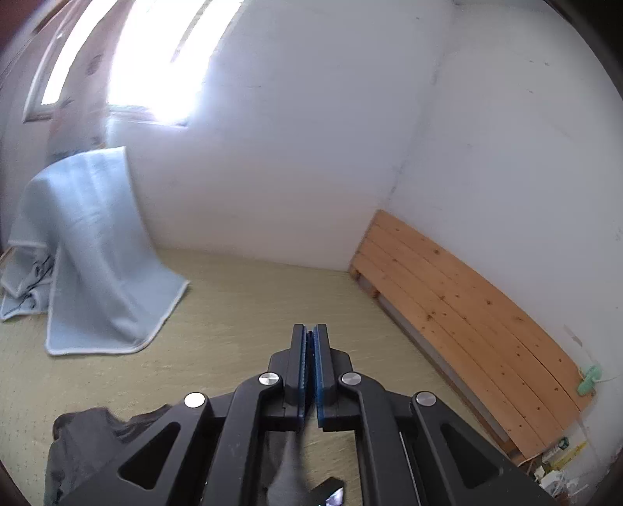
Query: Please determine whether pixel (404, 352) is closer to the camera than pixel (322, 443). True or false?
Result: false
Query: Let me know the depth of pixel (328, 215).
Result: 48.1 inches
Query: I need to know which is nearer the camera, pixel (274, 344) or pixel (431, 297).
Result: pixel (274, 344)
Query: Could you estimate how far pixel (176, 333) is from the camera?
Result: 23.5 inches
